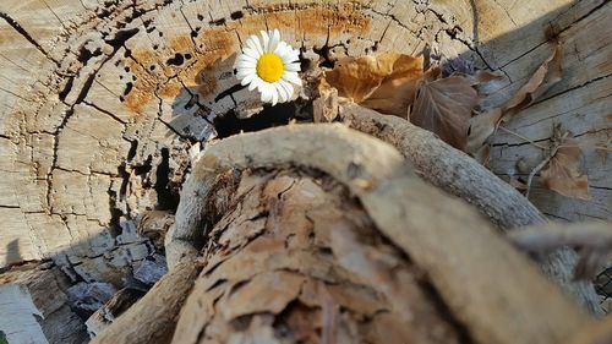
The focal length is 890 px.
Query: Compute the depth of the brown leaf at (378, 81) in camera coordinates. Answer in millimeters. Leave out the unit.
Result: 494
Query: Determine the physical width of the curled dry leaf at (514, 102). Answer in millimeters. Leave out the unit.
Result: 27
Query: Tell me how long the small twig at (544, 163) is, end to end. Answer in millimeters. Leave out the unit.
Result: 43
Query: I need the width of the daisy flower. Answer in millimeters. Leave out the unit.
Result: 39
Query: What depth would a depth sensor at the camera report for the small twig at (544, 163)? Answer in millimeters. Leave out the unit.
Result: 500
